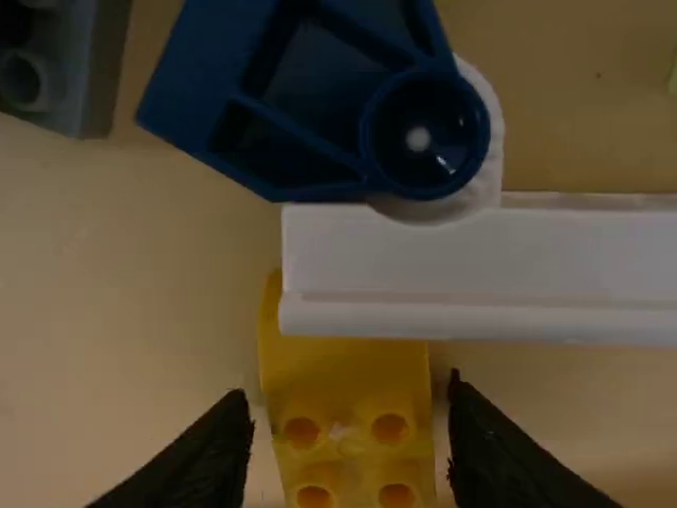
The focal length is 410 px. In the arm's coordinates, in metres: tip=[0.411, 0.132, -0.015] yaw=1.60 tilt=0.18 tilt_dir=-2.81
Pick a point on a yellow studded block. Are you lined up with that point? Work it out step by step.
Yellow studded block: pixel (349, 406)
Where the gripper would land: (349, 408)
Error right in the image ≈ 0.000 m
Error up in the image ≈ 0.011 m
Image right, in the arm's axes = (cos(yaw), sin(yaw)) = (cos(1.60), sin(1.60)) = (-0.029, 1.000)
Image up, in the arm's axes = (-sin(yaw), cos(yaw)) = (-1.000, -0.029)
Move = error right × image right + error up × image up = 0.000 × (-0.029, 1.000) + 0.011 × (-1.000, -0.029) = (-0.011, 0.000) m
New position = tip + move = (0.411, 0.132) + (-0.011, 0.000) = (0.400, 0.132) m
Length of the move = √((-0.011)² + 0.000²) = 0.011 m
Lined up (within 0.02 m)? 0.011 < 0.02, so yes
